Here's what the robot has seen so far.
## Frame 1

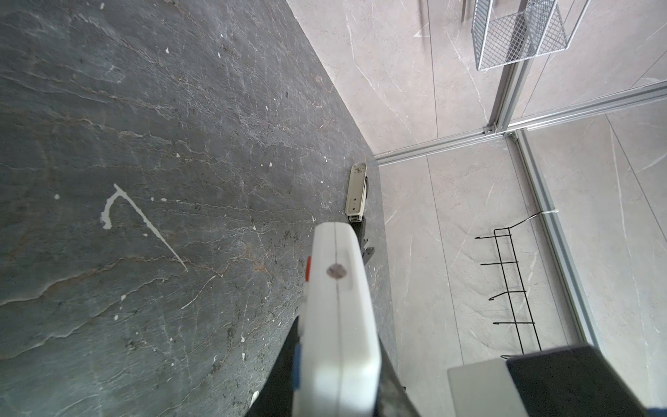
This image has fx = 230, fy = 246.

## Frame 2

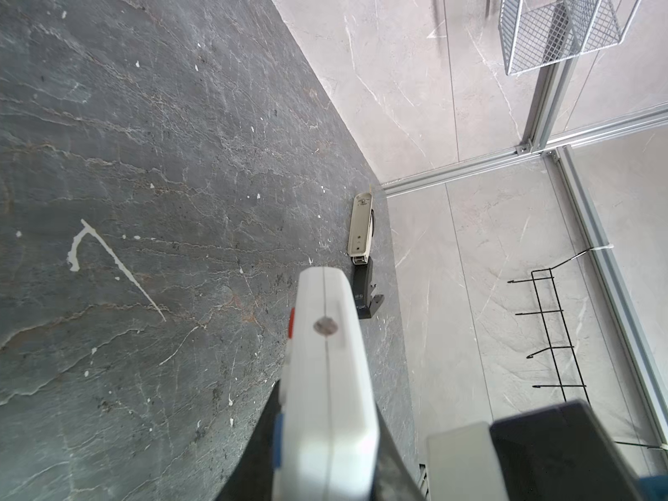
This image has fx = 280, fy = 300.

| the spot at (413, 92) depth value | 590 millimeters |
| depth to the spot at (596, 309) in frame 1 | 598 millimeters |
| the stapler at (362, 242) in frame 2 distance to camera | 503 millimeters |
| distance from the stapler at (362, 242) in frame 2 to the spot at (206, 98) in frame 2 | 332 millimeters |
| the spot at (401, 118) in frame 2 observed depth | 661 millimeters |
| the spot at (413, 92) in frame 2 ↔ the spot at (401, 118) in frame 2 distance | 75 millimeters |
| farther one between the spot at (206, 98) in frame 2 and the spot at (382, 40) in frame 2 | the spot at (382, 40) in frame 2 |
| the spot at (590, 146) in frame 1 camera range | 695 millimeters |
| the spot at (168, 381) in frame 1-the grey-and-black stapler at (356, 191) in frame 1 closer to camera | the spot at (168, 381) in frame 1 |
